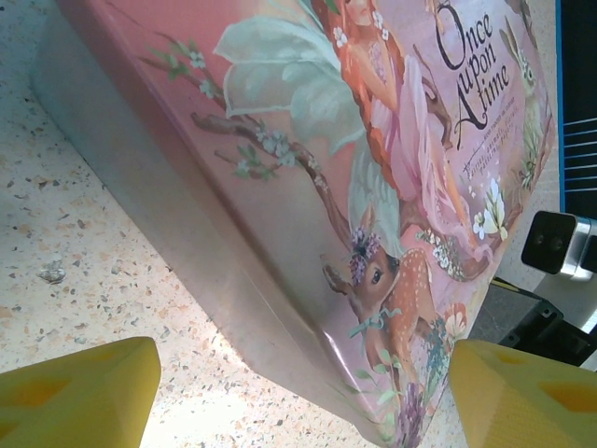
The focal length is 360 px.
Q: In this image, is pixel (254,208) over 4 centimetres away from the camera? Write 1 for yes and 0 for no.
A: 1
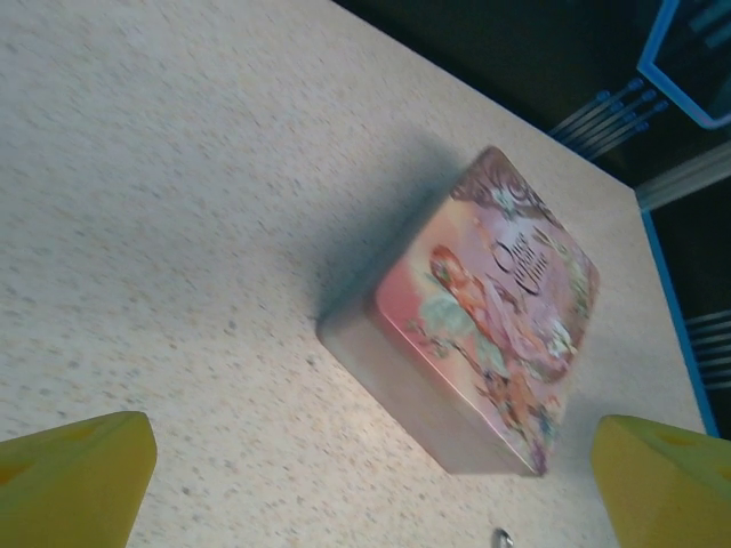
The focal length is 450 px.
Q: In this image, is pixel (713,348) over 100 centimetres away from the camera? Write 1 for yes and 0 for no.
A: 0
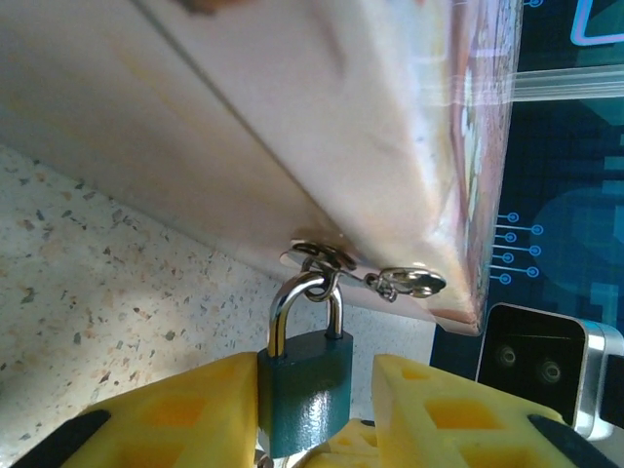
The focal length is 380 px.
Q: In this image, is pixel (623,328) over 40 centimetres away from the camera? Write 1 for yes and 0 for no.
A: 1
